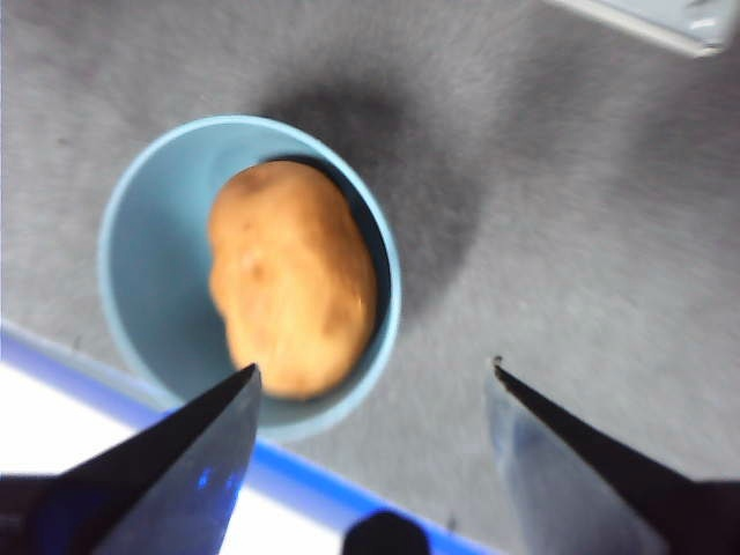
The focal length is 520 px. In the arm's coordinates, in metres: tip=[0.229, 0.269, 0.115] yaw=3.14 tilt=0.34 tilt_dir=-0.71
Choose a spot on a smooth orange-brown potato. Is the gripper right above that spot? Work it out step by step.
Smooth orange-brown potato: pixel (294, 272)
Spot straight below the gripper: (439, 299)
Error right in the picture ≈ -0.045 m
Error up in the picture ≈ 0.018 m
Picture right, in the arm's axes = (cos(yaw), sin(yaw)) = (cos(3.14), sin(3.14)) = (-1.000, 0.002)
Picture up, in the arm's axes = (-sin(yaw), cos(yaw)) = (-0.002, -1.000)
Move = error right × picture right + error up × picture up = -0.045 × (-1.000, 0.002) + 0.018 × (-0.002, -1.000) = (0.045, -0.018) m
New position = tip + move = (0.229, 0.269) + (0.045, -0.018) = (0.274, 0.251) m
Length of the move = √(0.045² + (-0.018)²) = 0.048 m
Lined up (within 0.02 m)? 0.048 ≥ 0.02, so no
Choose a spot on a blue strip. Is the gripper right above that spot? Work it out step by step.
Blue strip: pixel (279, 474)
Spot straight below the gripper: (439, 299)
Error right in the picture ≈ -0.084 m
Error up in the picture ≈ -0.102 m
Picture right, in the arm's axes = (cos(yaw), sin(yaw)) = (cos(3.14), sin(3.14)) = (-1.000, 0.002)
Picture up, in the arm's axes = (-sin(yaw), cos(yaw)) = (-0.002, -1.000)
Move = error right × picture right + error up × picture up = -0.084 × (-1.000, 0.002) + (-0.102) × (-0.002, -1.000) = (0.084, 0.102) m
New position = tip + move = (0.229, 0.269) + (0.084, 0.102) = (0.313, 0.371) m
Length of the move = √(0.084² + 0.102²) = 0.132 m
Lined up (within 0.02 m)? 0.132 ≥ 0.02, so no
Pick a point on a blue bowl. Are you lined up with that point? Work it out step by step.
Blue bowl: pixel (165, 324)
Spot straight below the gripper: (439, 299)
Error right in the picture ≈ -0.113 m
Error up in the picture ≈ -0.010 m
Picture right, in the arm's axes = (cos(yaw), sin(yaw)) = (cos(3.14), sin(3.14)) = (-1.000, 0.002)
Picture up, in the arm's axes = (-sin(yaw), cos(yaw)) = (-0.002, -1.000)
Move = error right × picture right + error up × picture up = -0.113 × (-1.000, 0.002) + (-0.010) × (-0.002, -1.000) = (0.113, 0.010) m
New position = tip + move = (0.229, 0.269) + (0.113, 0.010) = (0.342, 0.279) m
Length of the move = √(0.113² + 0.010²) = 0.113 m
Lined up (within 0.02 m)? 0.113 ≥ 0.02, so no
